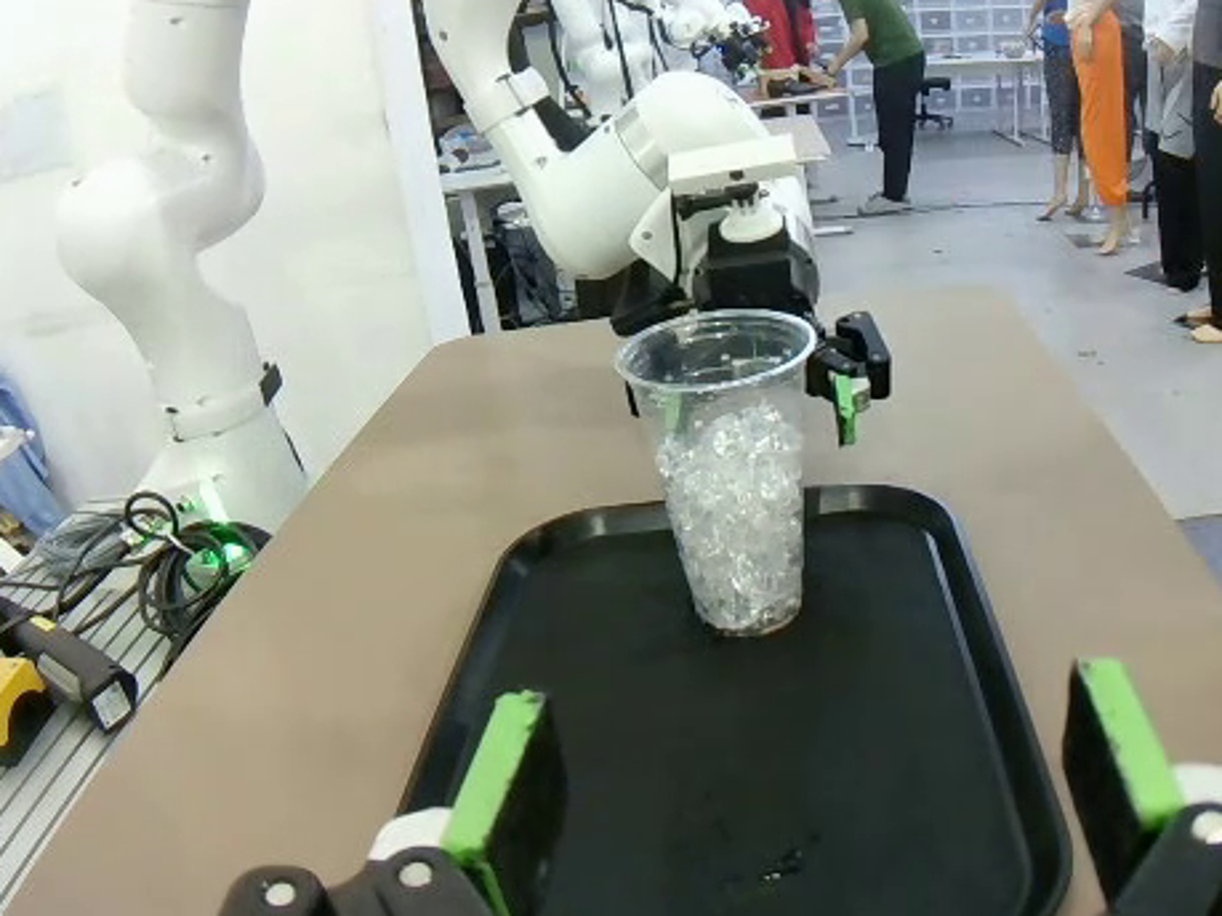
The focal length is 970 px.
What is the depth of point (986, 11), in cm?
560.3
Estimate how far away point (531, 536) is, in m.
0.551
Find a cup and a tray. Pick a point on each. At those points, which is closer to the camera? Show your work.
Cup: at (733, 459), depth ≈ 42.2 cm
Tray: at (951, 794), depth ≈ 33.9 cm
Comparison: 33.9 < 42.2
Closer to the camera: tray
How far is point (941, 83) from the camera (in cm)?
580.6
